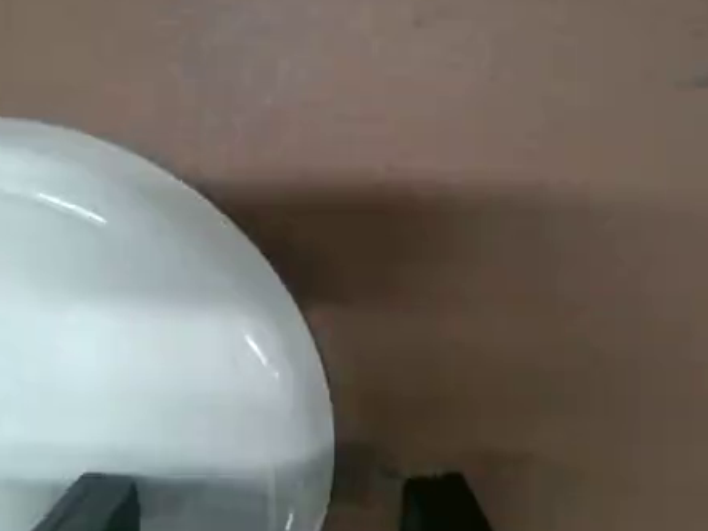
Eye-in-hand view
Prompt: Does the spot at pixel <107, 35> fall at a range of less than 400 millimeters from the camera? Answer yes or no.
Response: yes

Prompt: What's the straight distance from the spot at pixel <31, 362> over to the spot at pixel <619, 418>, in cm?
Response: Roughly 15.5 centimeters in a straight line.

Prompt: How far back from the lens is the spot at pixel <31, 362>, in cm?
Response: It's 13.5 centimeters away.

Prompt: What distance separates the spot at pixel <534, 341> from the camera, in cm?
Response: It's 17.2 centimeters away.

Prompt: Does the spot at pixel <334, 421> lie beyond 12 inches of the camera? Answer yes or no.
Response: no

